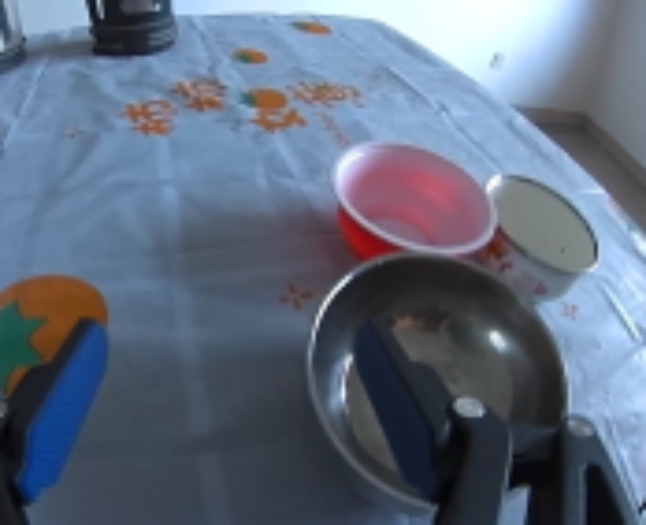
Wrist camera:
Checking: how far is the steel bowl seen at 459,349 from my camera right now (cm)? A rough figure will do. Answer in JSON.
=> {"result_cm": 20}
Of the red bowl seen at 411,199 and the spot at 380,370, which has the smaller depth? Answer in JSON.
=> {"result": "spot at 380,370"}
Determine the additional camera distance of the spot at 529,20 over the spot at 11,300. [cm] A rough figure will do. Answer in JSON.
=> {"result_cm": 195}
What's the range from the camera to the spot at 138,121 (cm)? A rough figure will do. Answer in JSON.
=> {"result_cm": 37}
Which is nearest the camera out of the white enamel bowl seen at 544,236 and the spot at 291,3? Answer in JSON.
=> {"result": "white enamel bowl seen at 544,236"}
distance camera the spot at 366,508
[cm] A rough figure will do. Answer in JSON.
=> {"result_cm": 18}
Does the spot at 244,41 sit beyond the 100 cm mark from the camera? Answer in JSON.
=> {"result": false}
